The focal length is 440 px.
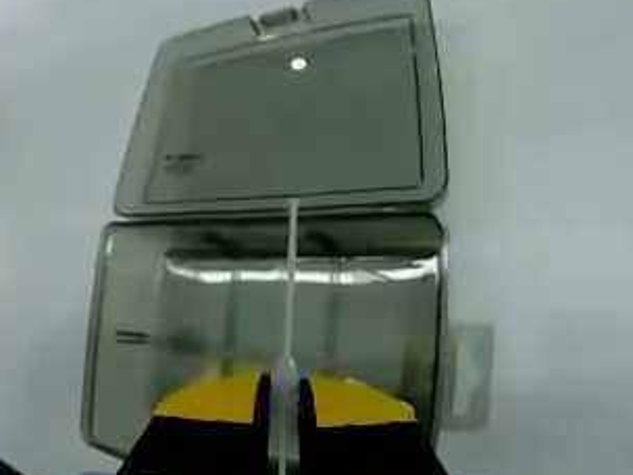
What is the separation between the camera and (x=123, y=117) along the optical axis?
281 millimetres

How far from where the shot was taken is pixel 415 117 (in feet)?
0.587

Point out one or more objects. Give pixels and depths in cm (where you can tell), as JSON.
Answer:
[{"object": "clear divider", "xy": [290, 284]}, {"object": "open plastic box", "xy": [136, 338], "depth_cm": 21.7}]

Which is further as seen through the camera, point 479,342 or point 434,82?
point 434,82

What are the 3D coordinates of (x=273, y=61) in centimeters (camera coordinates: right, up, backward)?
(-2.2, 9.2, -21.7)

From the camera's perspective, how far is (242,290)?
218 mm

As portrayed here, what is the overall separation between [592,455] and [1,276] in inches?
16.33

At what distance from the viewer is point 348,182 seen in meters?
0.187

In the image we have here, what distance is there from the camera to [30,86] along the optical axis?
0.352 m

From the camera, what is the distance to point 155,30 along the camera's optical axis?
293 mm

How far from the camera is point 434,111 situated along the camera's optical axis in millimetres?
169

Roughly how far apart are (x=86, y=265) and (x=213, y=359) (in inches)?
4.65

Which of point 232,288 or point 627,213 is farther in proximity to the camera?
point 232,288

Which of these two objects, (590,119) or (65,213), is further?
(65,213)

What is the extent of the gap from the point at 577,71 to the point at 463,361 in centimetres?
15.0

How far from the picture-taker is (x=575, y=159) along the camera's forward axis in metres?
0.173

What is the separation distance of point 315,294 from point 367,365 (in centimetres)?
4.1

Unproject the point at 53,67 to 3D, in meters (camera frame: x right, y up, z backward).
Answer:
(-0.250, 0.155, -0.342)
